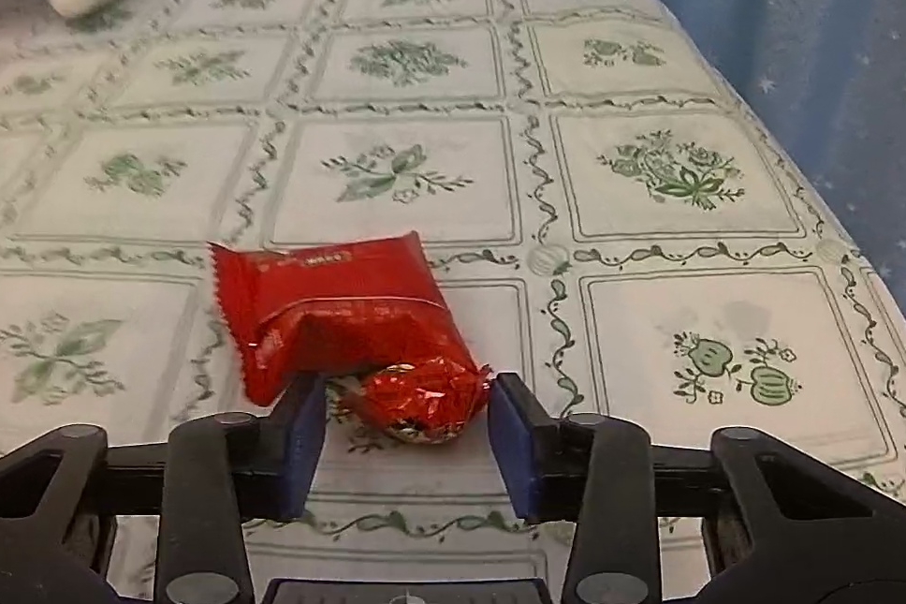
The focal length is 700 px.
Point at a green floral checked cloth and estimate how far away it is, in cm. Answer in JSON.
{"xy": [473, 78], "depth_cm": 30.3}
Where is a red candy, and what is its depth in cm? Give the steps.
Location: (363, 310)
Edge pixels: (239, 348), (459, 335)
Apparent size = sqrt((459 - 239)^2 + (348 - 335)^2) = 220 px
Real size ≈ 5.6 cm
Distance = focal length * real size / apparent size = 700 * 5.6 / 220 = 17.8 cm
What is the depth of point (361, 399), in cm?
16.7
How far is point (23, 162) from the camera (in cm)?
27.6
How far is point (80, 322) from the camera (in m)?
0.205
